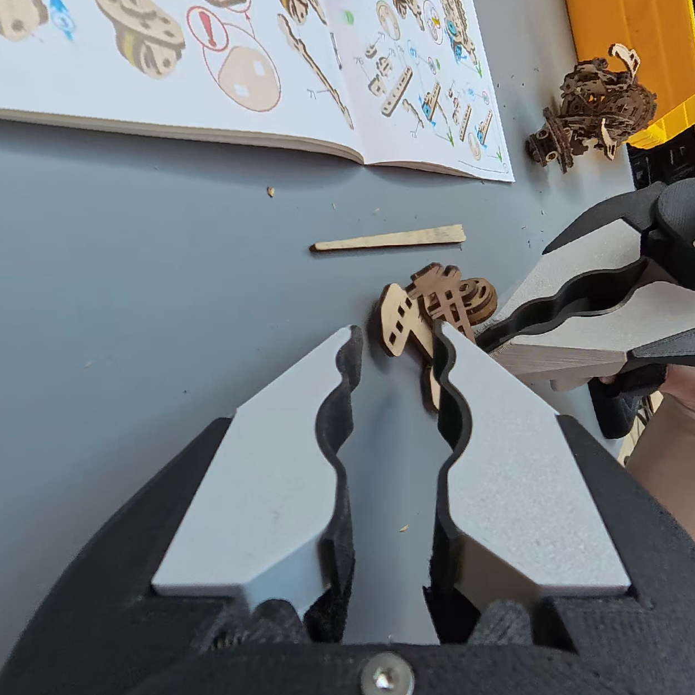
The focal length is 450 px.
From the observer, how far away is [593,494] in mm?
71

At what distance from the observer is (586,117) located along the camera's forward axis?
0.356 m

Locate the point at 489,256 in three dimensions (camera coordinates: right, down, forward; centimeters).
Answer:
(8.2, -5.0, 24.8)

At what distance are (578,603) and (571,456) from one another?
0.029 meters

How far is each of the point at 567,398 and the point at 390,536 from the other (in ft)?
0.695

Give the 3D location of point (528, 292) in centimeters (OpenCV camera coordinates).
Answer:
(7.9, -2.3, 18.5)

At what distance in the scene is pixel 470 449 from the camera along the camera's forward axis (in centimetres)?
8.3

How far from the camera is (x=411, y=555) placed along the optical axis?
0.163 m

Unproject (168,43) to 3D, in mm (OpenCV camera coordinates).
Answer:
(-41, -72, 118)

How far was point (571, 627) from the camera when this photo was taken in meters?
0.054

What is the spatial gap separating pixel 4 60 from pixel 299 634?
11.4cm

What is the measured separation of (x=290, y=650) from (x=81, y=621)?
3.0cm

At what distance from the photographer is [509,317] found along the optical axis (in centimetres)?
18.0

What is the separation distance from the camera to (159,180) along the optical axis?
0.394ft

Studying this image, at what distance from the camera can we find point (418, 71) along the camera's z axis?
8.14 inches

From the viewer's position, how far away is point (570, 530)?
0.216 feet

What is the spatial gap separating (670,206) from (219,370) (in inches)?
7.93
